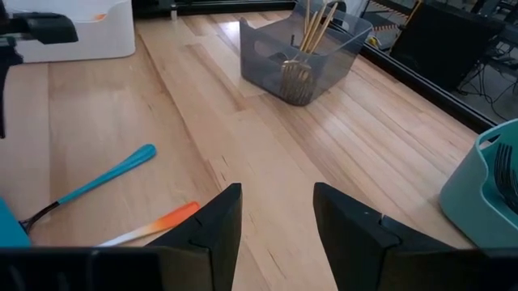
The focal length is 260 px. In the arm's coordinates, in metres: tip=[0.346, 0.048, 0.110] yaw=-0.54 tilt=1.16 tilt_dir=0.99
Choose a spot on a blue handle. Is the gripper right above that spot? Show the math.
Blue handle: pixel (146, 152)
Going straight down, the gripper lands: below the image
Gap right in the image: about -0.114 m
Gap up in the image: about 0.125 m
Image right, in the arm's axes = (cos(yaw), sin(yaw)) = (cos(-0.54), sin(-0.54)) = (0.858, -0.514)
Image up, in the arm's axes = (-sin(yaw), cos(yaw)) = (0.514, 0.858)
Move = gap right * image right + gap up * image up = -0.114 * (0.858, -0.514) + 0.125 * (0.514, 0.858) = (-0.034, 0.166) m
Target = tip + move = (0.346, 0.048) + (-0.034, 0.166) = (0.312, 0.214) m
Length of the move = sqrt((-0.034)^2 + 0.166^2) = 0.169 m
Lined up (within 0.02 m)? 0.169 >= 0.02, so no
